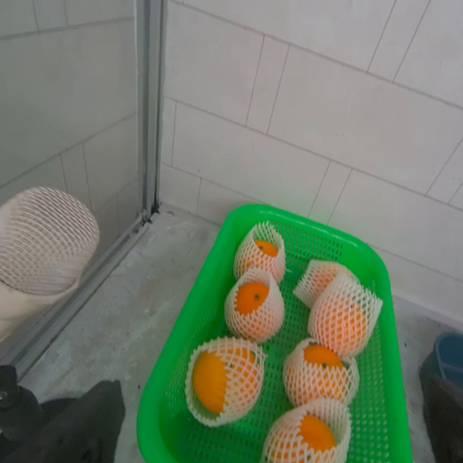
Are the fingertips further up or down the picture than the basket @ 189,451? up
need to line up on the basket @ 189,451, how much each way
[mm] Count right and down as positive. (-93, 287)
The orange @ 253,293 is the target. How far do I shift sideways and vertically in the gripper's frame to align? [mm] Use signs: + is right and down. (-30, 196)
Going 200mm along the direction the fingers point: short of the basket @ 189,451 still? no
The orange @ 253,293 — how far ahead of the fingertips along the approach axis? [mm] 261
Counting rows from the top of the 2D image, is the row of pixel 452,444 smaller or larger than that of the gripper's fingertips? larger
